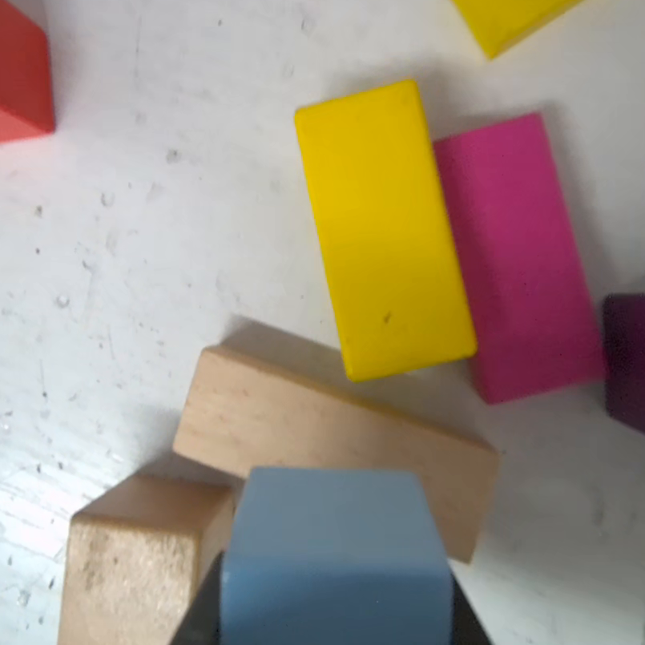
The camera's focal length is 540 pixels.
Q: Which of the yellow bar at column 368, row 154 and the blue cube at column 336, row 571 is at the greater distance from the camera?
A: The yellow bar.
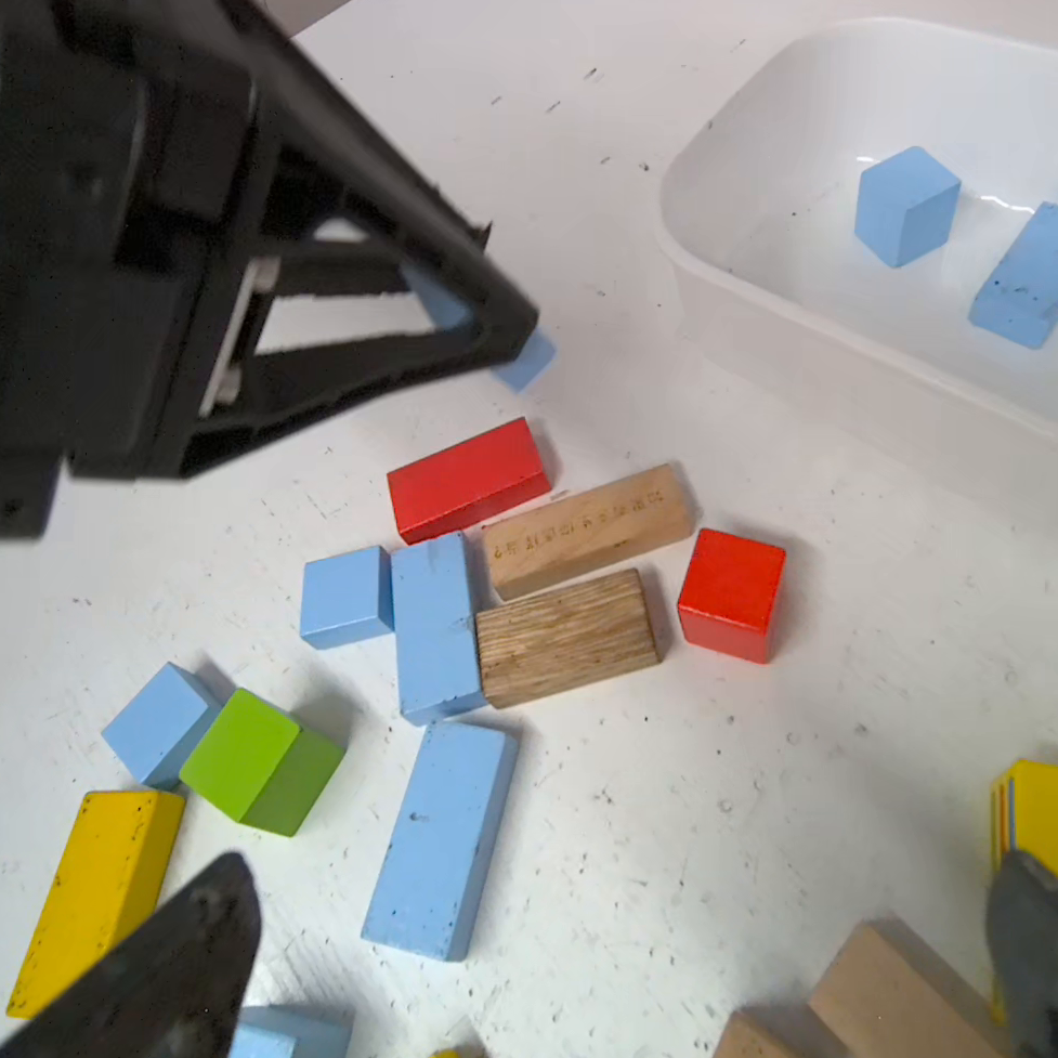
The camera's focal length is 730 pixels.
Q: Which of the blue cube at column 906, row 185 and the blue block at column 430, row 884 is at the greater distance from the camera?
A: The blue cube.
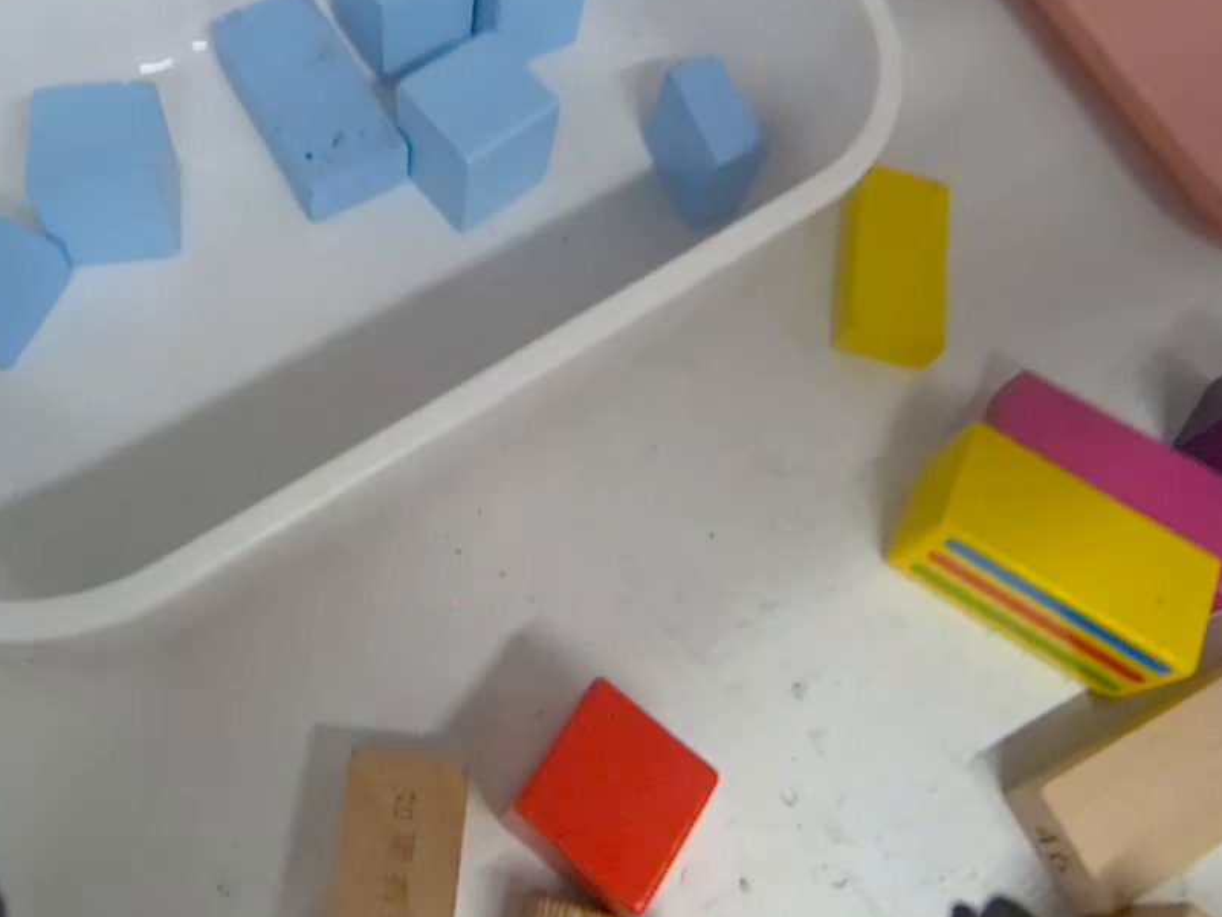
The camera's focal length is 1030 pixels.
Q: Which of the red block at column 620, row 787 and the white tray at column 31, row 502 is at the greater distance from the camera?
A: The white tray.
